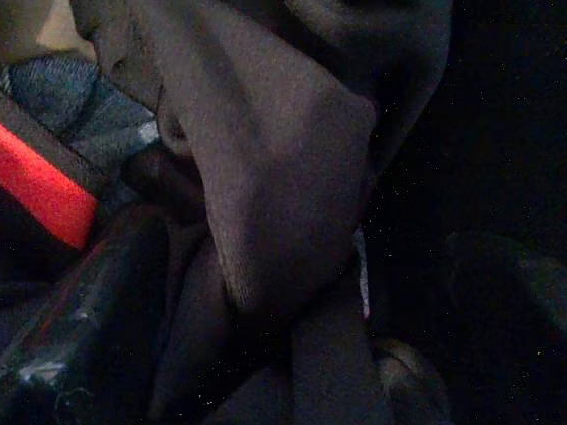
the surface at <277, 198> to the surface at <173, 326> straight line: 3.7 cm.
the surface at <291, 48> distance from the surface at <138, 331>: 6.7 cm.
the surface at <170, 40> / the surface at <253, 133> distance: 3.1 cm.
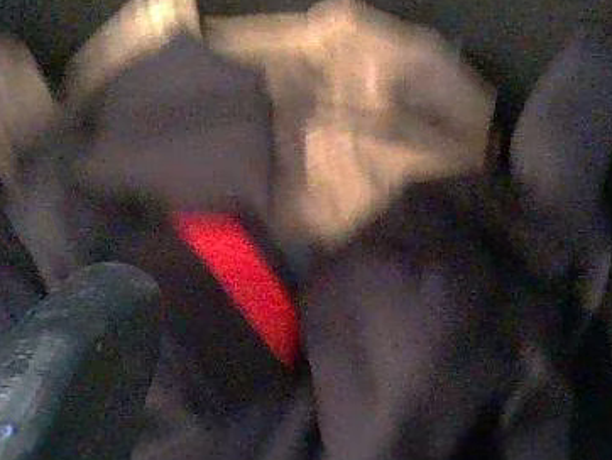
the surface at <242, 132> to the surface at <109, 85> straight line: 5.1 cm.
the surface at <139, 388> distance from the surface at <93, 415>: 1.6 cm.
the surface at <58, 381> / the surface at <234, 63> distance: 16.4 cm.
